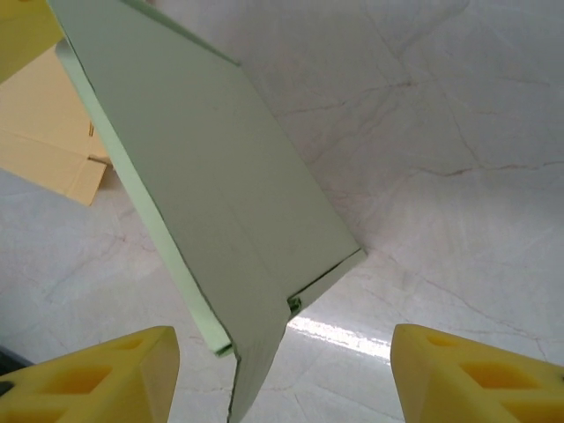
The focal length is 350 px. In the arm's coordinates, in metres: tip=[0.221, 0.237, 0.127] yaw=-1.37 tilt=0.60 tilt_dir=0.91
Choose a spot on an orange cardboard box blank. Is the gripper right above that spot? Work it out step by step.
Orange cardboard box blank: at (51, 147)
Spot straight below the gripper: (365, 269)
Offset right in the picture: about -0.277 m
Offset up in the picture: about 0.093 m
Picture right, in the arm's axes = (cos(yaw), sin(yaw)) = (cos(-1.37), sin(-1.37)) = (0.199, -0.980)
Picture up, in the arm's axes = (-sin(yaw), cos(yaw)) = (0.980, 0.199)
Move = offset right * picture right + offset up * picture up = -0.277 * (0.199, -0.980) + 0.093 * (0.980, 0.199) = (0.036, 0.290) m
New position = tip + move = (0.221, 0.237) + (0.036, 0.290) = (0.257, 0.527) m
Length of the move = sqrt(0.036^2 + 0.290^2) = 0.292 m
Lined up (within 0.02 m)? 0.292 >= 0.02, so no
